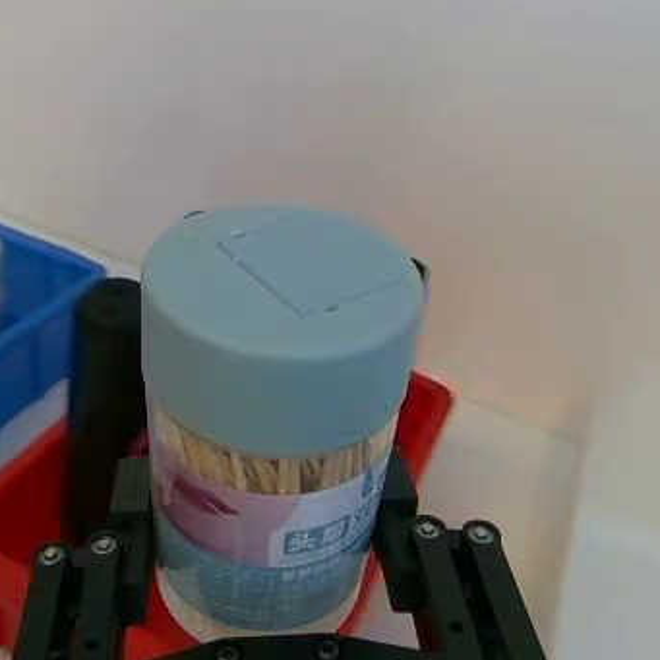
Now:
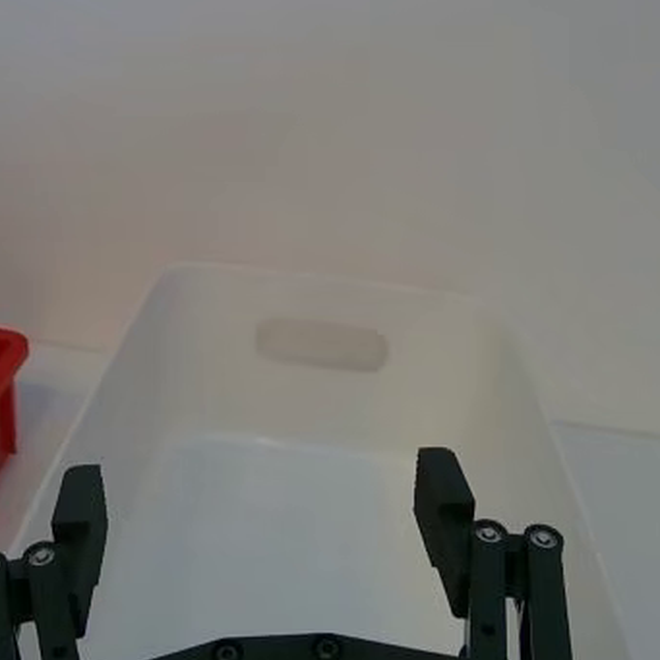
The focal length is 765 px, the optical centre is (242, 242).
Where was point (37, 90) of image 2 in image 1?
[493, 149]
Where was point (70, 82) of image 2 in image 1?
[530, 147]
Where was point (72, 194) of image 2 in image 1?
[499, 252]
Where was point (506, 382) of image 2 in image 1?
out of view
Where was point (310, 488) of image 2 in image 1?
out of view
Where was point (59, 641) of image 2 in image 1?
on the gripper
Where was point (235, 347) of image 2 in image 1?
out of view
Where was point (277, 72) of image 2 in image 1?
out of view
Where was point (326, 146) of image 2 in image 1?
out of view
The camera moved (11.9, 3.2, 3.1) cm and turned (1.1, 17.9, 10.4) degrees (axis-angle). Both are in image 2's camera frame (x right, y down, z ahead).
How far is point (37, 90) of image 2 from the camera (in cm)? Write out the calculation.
Same point in image 1: (493, 149)
Lens distortion: small
Without the rotation = (493, 149) rotated by (-1.1, -17.9, -10.4) degrees = (228, 147)
Parallax in x = 228 - 37 = 191 px
Pixels from centre = 228 - 242 = -14 px
Depth = (focal length * move right - pixels from centre * move ahead) / parallax = (765 * 11.9 - (-14) * 3.1) / 191 = (9103.5 - (-43.4)) / 191 = 9146.9 / 191 = 47.9 cm
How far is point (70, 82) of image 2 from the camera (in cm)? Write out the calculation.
Same point in image 1: (530, 147)
Lens distortion: small
Without the rotation = (530, 147) rotated by (-1.1, -17.9, -10.4) degrees = (261, 141)
Parallax in x = 261 - 70 = 191 px
Pixels from centre = 261 - 242 = 19 px
Depth = (focal length * move right - pixels from centre * move ahead) / parallax = (765 * 11.9 - 19 * 3.1) / 191 = (9103.5 - 58.9) / 191 = 9044.6 / 191 = 47.4 cm
